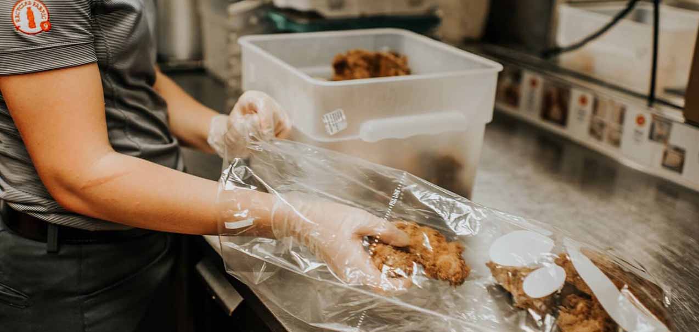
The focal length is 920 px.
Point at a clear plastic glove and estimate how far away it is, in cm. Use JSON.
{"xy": [340, 239], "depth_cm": 96.7}
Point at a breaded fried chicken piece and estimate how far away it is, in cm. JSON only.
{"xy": [619, 281], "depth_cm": 90.8}
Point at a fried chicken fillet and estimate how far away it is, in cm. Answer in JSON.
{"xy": [423, 255], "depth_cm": 96.4}
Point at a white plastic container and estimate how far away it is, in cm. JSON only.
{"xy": [382, 106], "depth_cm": 115.8}
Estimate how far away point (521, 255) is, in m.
0.945
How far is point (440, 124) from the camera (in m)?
1.192
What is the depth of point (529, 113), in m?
1.701
